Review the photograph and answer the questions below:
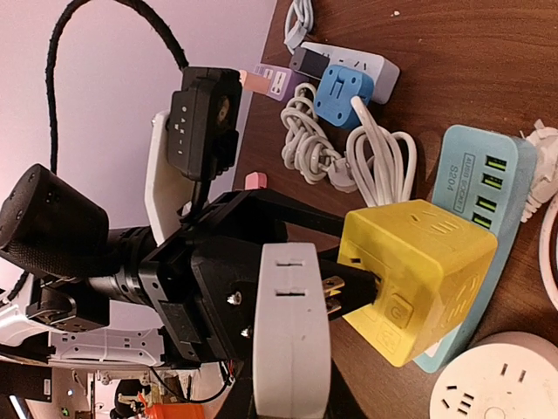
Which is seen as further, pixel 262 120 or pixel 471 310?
pixel 262 120

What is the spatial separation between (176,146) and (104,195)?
52.0 cm

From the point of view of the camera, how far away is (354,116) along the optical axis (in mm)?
252

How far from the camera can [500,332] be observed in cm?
15.0

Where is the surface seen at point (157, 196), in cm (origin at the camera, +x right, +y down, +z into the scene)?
(-6.3, -0.5, 13.8)

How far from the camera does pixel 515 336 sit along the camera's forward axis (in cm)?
13.1

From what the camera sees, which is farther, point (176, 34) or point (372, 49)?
point (176, 34)

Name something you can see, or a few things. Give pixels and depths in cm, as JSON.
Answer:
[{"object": "white plug", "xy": [292, 332], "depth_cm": 6.6}, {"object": "yellow socket cube", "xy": [418, 279], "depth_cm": 10.6}, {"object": "prongs", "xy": [334, 283], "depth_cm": 11.9}]

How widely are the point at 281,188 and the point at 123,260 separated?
11.32 inches

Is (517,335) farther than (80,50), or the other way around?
(80,50)

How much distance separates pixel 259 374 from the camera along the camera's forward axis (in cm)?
6.0

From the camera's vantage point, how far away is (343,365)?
277 mm

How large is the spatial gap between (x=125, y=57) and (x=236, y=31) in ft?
0.795

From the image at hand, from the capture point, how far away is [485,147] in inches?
4.97

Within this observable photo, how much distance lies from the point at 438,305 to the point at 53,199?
19.5 cm

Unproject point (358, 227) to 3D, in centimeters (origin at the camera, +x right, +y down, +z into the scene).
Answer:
(3.5, 0.9, 13.4)

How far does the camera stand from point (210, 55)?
551mm

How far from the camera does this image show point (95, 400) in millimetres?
2605
